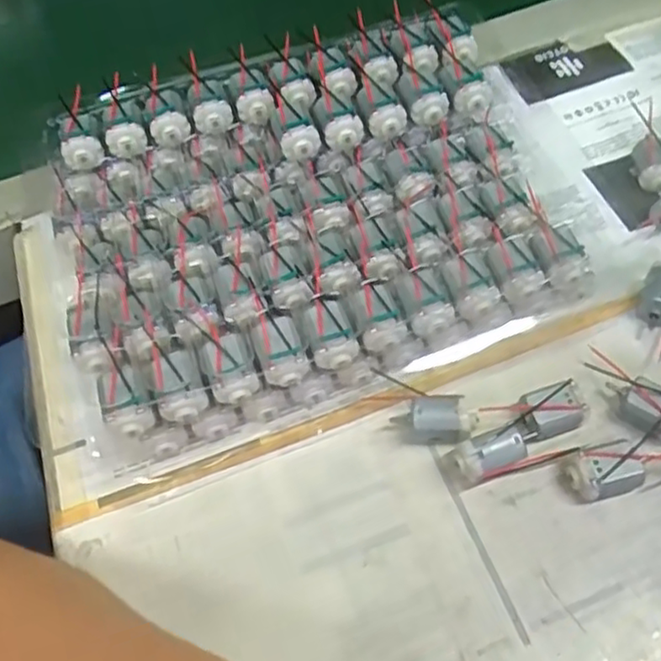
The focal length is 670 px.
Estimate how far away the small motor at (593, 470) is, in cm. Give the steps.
Edge pixels: (564, 484), (641, 462)
Physical size ≈ 3.2 cm
Apparent size = sqrt((641 - 564)^2 + (484 - 462)^2) = 80 px
Distance = focal length * physical size / apparent size = 670 * 3.2 / 80 = 26.8 cm
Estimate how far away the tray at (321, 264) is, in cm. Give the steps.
Edge pixels: (67, 346), (527, 178)
Physical size ≈ 24.0 cm
Apparent size = sqrt((527 - 67)^2 + (346 - 178)^2) = 490 px
Distance = focal length * physical size / apparent size = 670 * 24.0 / 490 = 32.8 cm
